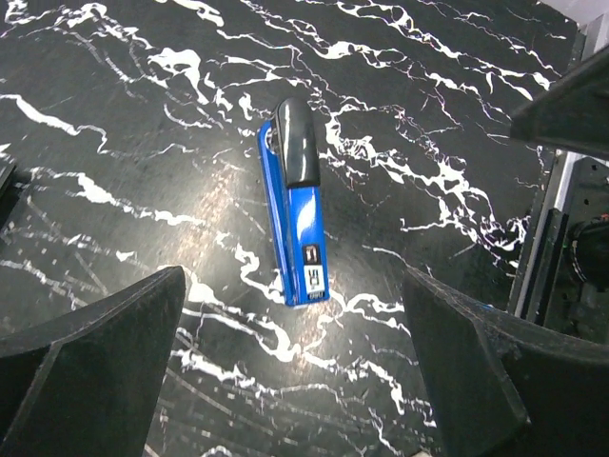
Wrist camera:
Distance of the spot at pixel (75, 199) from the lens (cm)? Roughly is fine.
27cm
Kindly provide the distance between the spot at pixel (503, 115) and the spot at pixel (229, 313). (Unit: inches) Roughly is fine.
13in
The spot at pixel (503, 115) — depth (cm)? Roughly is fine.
37cm
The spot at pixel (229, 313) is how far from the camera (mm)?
282mm
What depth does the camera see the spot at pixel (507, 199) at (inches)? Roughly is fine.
14in
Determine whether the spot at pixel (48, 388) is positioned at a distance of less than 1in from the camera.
No
